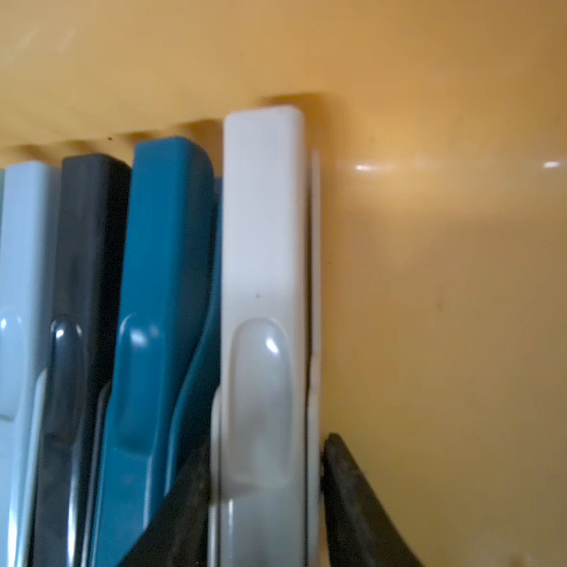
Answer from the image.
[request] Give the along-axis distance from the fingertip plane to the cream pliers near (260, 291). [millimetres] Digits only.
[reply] 6
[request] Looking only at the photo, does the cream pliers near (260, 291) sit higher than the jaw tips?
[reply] yes
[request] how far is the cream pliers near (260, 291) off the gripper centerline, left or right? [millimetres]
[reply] 3 left
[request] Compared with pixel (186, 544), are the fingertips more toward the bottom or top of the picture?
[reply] top
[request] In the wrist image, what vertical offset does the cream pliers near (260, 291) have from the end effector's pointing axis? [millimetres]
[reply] 50 up
